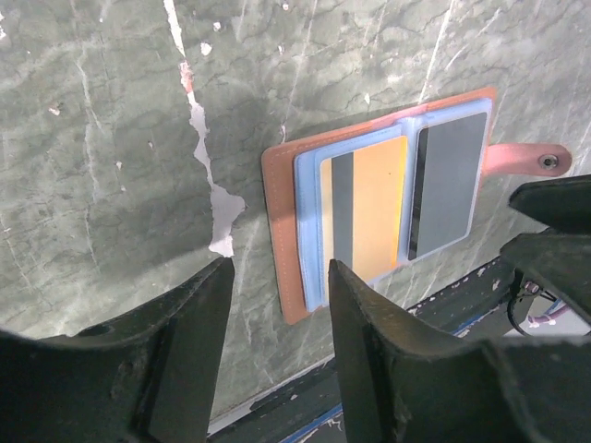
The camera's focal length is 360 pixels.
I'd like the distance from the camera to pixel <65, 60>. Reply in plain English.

Looking through the camera, pixel <65, 60> is about 11.0 cm away.

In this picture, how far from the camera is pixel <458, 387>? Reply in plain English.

From the lens, pixel <458, 387> is about 4.1 cm away.

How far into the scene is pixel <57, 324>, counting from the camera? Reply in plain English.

The estimated depth of pixel <57, 324> from the camera is 14.3 cm.

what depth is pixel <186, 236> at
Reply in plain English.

The scene depth at pixel <186, 236> is 15.6 cm.

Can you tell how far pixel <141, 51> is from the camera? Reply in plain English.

The camera sees pixel <141, 51> at a depth of 12.0 cm.

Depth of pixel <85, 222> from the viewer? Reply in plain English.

Pixel <85, 222> has a depth from the camera of 13.3 cm.

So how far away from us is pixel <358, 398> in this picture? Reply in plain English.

The depth of pixel <358, 398> is 8.5 cm.

